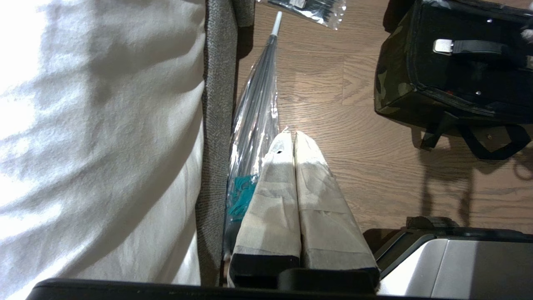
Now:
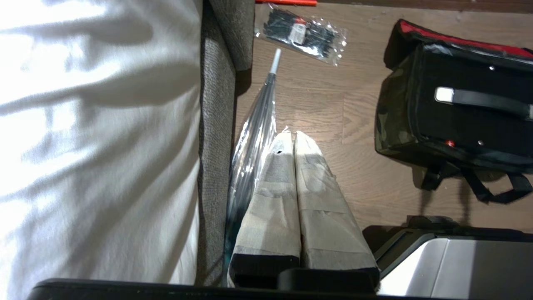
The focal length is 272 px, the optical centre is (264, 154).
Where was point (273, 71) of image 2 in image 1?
[274, 33]
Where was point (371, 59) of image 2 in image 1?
[370, 23]
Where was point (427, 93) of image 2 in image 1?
[425, 45]
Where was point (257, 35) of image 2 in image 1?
[258, 0]
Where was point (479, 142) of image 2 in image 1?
[477, 92]
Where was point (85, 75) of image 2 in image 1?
out of view
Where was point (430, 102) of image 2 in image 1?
[429, 54]
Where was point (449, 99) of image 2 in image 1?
[448, 50]
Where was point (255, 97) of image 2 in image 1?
[257, 60]
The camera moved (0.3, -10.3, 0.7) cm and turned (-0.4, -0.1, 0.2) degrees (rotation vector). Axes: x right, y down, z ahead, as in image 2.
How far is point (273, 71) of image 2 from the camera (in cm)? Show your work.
Same point in image 1: (274, 33)
Lens distortion: small
With the camera's turn undone = (274, 33) rotated by (0.4, 0.1, -0.2) degrees = (274, 31)
Parallax in y = 31 - 71 = -40 px
Pixels from centre = 31 - 154 = -123 px
Depth = (focal length * move down - pixels from centre * move ahead) / parallax = (272 * (-10.3) - (-123) * 0.7) / (-40) = (-2801.6 - (-86.1)) / (-40) = -2715.5 / (-40) = 67.9 cm
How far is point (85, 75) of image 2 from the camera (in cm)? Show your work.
Same point in image 1: out of view, so can't triangulate
Depth: about 14.0 cm
